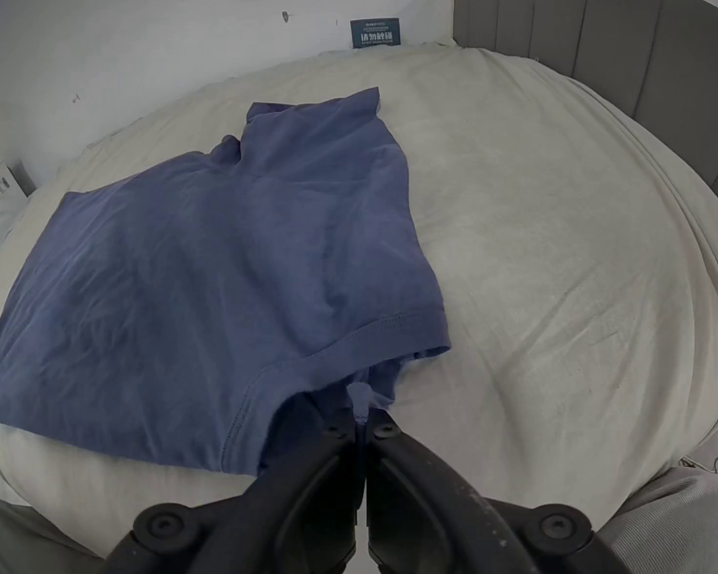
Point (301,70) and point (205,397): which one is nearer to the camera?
point (205,397)
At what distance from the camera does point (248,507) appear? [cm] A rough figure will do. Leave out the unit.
5
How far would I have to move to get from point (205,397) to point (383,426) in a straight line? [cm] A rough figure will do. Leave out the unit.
10
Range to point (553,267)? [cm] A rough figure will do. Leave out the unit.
15
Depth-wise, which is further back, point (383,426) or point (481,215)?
point (481,215)
